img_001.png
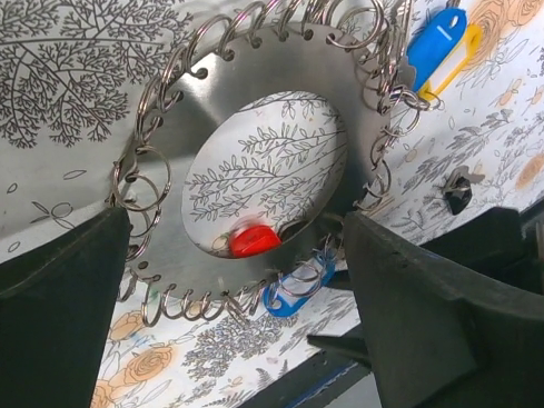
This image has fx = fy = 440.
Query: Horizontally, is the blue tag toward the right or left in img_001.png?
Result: right
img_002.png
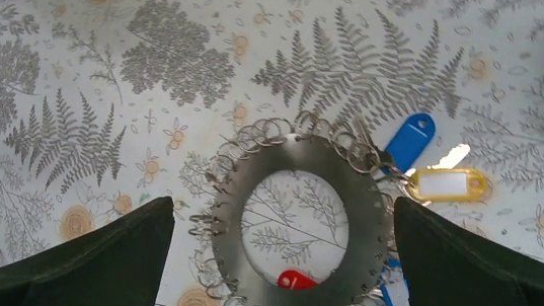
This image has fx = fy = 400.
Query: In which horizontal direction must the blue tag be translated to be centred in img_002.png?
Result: left
